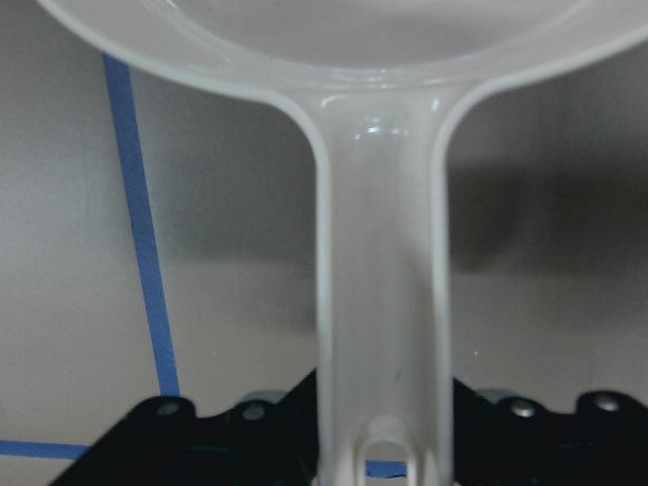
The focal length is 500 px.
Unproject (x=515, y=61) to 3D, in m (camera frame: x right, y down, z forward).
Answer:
(0.063, -0.060, 0.163)

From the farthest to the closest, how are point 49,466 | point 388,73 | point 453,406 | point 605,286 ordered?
1. point 49,466
2. point 605,286
3. point 388,73
4. point 453,406

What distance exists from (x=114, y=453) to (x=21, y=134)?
0.525 feet

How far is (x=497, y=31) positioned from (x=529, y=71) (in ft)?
0.061

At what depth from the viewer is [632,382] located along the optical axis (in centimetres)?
20.6

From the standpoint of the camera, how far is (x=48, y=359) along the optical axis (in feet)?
0.783

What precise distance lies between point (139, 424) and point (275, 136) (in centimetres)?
11.9

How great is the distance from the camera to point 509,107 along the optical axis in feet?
0.586

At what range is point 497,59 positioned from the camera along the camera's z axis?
0.544ft

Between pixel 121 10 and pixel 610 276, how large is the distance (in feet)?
0.663

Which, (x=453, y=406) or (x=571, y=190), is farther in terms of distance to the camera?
(x=571, y=190)

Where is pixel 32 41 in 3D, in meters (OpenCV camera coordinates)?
(-0.110, -0.077, 0.192)

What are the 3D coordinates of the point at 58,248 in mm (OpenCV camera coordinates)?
(-115, 2, 219)

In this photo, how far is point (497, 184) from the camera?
7.38 inches

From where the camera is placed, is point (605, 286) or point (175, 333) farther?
point (175, 333)

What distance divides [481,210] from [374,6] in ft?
0.275

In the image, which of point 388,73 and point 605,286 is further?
point 605,286

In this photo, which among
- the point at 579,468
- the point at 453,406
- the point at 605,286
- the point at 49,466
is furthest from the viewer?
the point at 49,466

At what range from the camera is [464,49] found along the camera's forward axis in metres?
0.169

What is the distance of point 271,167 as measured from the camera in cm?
19.6

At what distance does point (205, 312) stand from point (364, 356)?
0.333 ft

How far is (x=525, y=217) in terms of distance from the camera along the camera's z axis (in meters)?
0.190

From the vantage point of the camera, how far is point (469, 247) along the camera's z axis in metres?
0.196
